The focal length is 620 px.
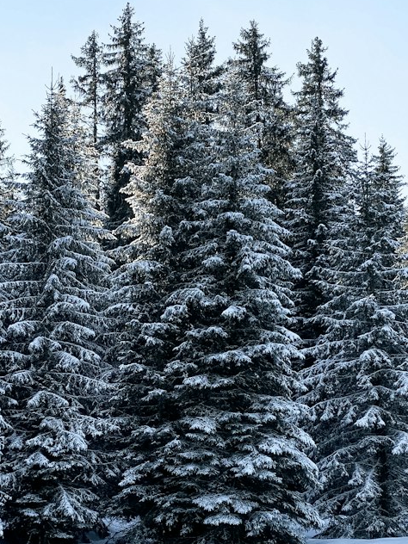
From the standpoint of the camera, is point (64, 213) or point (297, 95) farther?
point (297, 95)

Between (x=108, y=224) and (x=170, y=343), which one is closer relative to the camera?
(x=170, y=343)

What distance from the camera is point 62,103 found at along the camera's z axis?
18089 millimetres

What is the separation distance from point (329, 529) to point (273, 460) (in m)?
4.00

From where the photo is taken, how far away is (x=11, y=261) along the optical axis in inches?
670

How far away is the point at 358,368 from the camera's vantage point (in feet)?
56.0

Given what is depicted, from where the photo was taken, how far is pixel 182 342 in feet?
50.3

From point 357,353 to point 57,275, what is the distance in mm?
8404

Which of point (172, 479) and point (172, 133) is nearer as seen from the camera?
point (172, 479)

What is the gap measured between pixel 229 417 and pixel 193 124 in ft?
27.7

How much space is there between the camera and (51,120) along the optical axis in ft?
58.1

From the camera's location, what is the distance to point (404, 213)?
61.0ft

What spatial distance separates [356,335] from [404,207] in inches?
152

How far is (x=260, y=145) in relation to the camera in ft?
80.7

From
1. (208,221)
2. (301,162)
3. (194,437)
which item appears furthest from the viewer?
(301,162)

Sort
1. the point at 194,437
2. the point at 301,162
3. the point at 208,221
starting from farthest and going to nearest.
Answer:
the point at 301,162, the point at 208,221, the point at 194,437

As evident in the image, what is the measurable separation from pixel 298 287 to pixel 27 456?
11254mm

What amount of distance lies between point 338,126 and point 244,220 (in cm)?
1260

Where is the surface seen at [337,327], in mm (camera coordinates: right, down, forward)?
(3831, 1627, 17962)

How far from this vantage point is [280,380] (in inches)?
587

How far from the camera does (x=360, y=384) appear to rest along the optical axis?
53.3ft

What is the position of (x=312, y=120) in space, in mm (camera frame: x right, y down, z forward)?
(4098, -5651, 25125)

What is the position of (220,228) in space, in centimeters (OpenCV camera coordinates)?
(42, -105, 1630)
